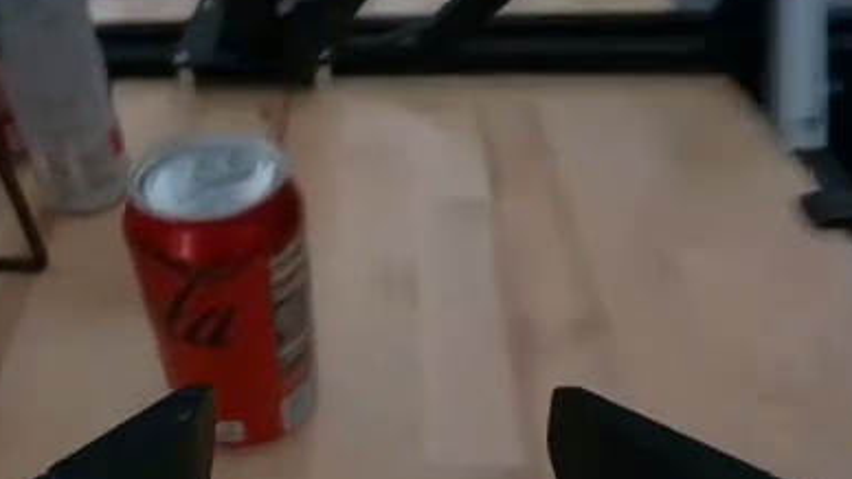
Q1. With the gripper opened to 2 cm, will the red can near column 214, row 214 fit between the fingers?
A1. No

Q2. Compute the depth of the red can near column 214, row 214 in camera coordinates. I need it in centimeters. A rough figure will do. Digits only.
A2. 23

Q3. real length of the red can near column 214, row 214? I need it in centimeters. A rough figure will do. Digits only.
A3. 12

